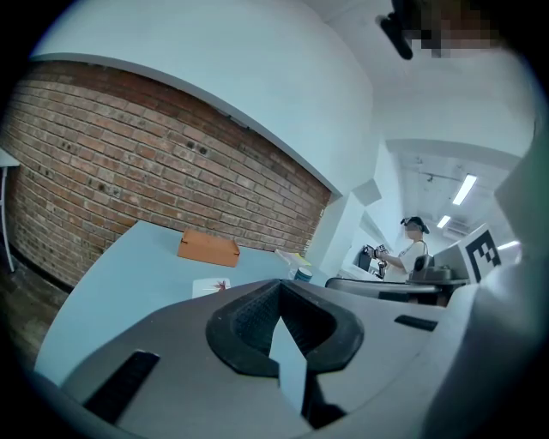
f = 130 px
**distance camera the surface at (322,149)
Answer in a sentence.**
The estimated depth of the surface at (322,149) from the camera is 0.777 m.

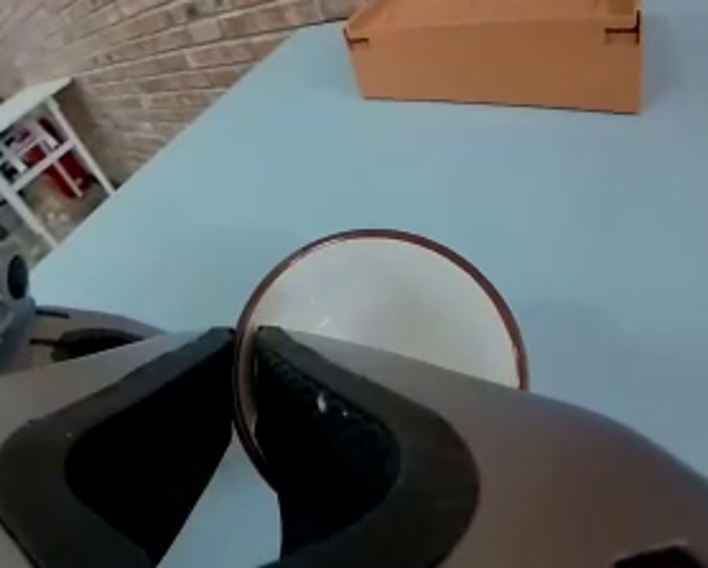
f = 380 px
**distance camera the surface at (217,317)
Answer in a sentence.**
The estimated depth of the surface at (217,317) from the camera is 0.250 m.

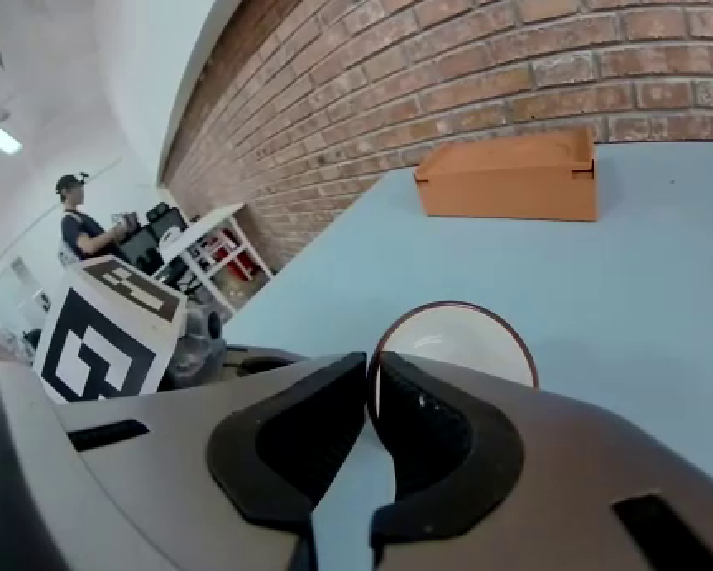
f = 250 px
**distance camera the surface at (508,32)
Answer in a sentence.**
The estimated depth of the surface at (508,32) from the camera is 0.242 m.

